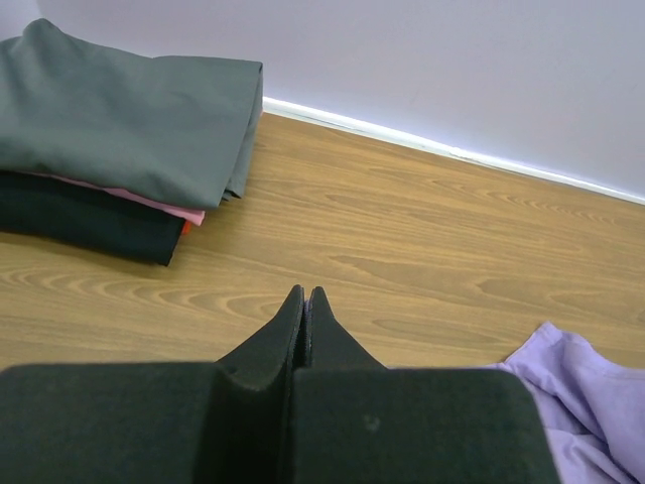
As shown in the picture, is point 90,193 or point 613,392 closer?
point 90,193

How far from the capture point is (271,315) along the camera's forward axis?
39.3cm

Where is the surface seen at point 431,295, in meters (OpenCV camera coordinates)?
(0.124, 0.057, 0.459)

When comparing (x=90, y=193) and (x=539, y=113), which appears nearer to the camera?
(x=90, y=193)

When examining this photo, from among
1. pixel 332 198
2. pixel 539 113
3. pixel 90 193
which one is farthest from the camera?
pixel 539 113

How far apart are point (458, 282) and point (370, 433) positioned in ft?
1.572

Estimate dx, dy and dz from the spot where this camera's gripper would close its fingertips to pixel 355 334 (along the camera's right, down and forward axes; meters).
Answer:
(0.037, 0.071, 0.256)

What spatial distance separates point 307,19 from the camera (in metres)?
0.508

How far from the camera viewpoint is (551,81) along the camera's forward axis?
55.6cm

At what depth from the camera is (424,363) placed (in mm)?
407

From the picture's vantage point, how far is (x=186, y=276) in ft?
1.288

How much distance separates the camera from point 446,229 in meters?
0.529

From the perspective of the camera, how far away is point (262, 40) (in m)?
0.532

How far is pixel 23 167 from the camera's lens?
12.65 inches

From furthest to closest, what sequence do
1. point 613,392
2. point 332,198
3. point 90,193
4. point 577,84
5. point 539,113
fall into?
point 539,113, point 577,84, point 332,198, point 613,392, point 90,193

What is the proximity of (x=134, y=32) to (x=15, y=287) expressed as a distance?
0.376 meters

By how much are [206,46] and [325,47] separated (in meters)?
0.165

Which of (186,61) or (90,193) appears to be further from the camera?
(186,61)

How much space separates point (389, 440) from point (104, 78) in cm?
46.6

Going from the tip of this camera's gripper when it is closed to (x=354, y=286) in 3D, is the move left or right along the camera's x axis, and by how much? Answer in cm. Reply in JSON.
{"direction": "right", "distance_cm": 3.9}

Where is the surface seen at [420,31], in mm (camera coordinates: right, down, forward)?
(125, -281, 512)

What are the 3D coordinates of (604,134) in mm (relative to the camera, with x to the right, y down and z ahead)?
(444, -178, 621)

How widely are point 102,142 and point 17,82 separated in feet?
0.356

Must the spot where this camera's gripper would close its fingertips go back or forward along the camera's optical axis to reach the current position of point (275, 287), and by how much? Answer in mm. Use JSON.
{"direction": "forward", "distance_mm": 263}

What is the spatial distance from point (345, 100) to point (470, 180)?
22.7cm

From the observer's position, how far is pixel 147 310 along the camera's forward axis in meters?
0.363

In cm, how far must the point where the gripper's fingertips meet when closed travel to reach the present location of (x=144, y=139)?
27.4
